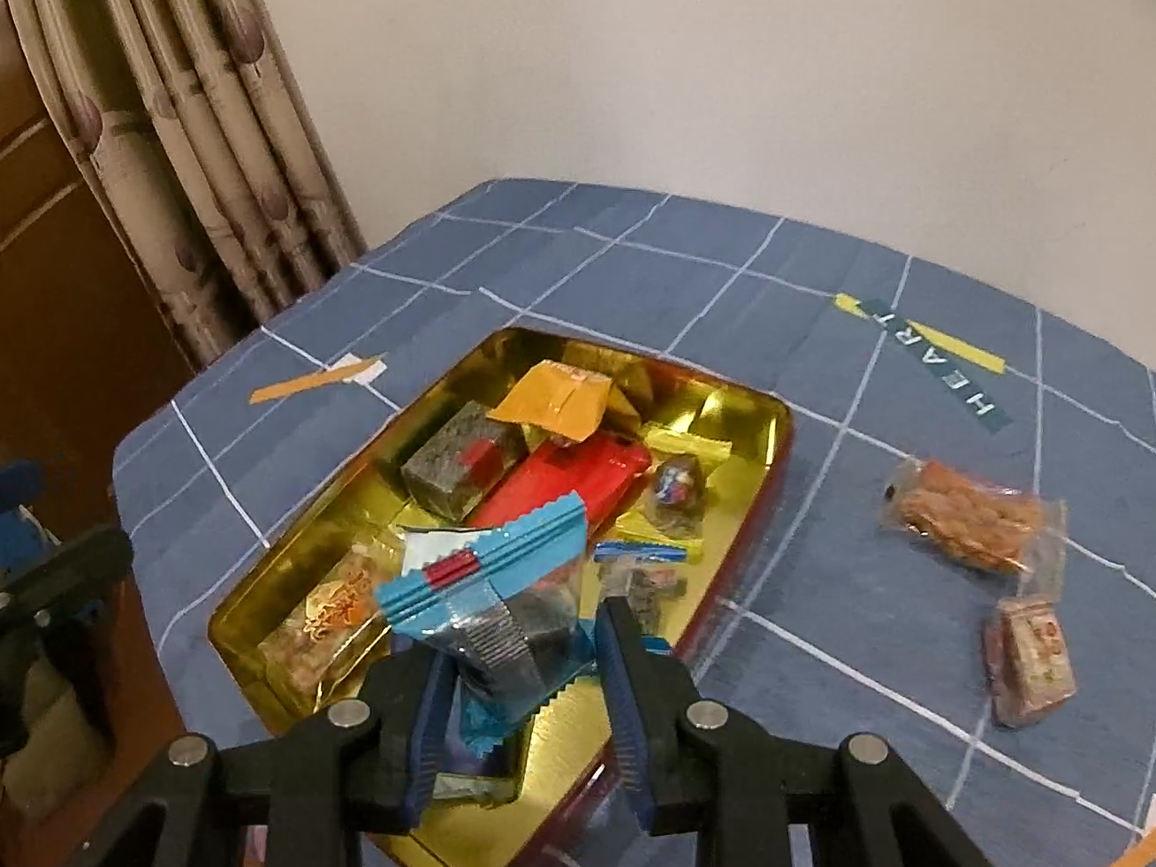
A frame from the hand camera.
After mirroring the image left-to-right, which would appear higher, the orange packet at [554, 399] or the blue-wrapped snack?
the orange packet
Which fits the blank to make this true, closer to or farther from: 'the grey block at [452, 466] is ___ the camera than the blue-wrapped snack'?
farther from
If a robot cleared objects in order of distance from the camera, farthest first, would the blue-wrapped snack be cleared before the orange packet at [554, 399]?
no
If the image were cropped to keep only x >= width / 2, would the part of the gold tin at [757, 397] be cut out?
no
